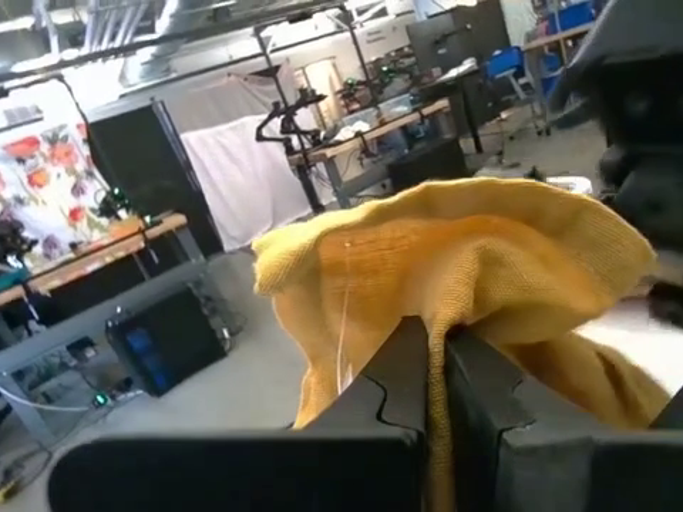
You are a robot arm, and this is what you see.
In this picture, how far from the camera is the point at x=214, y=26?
Roughly 4.815 m.
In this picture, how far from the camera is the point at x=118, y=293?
Roughly 3.042 m.
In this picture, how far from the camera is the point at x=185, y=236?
Roughly 3.195 m.
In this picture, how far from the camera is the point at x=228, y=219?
Roughly 5.105 m.
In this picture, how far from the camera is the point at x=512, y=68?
Roughly 4.946 m.
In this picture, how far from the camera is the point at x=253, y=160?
Roughly 4.996 m.
